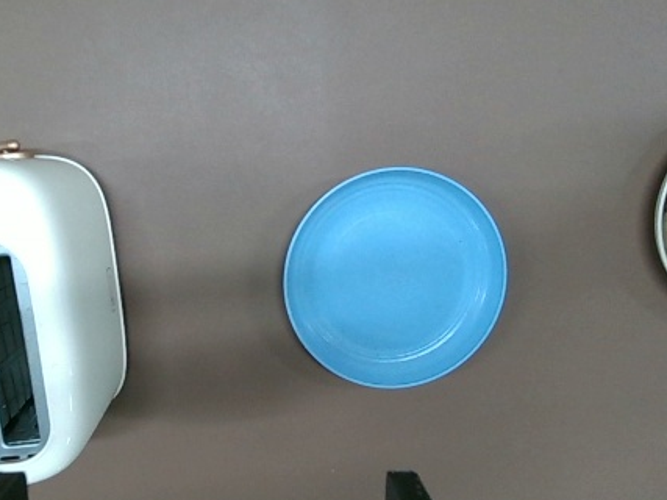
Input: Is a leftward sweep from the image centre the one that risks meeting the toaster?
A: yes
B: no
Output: A
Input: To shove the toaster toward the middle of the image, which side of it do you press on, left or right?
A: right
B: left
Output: B
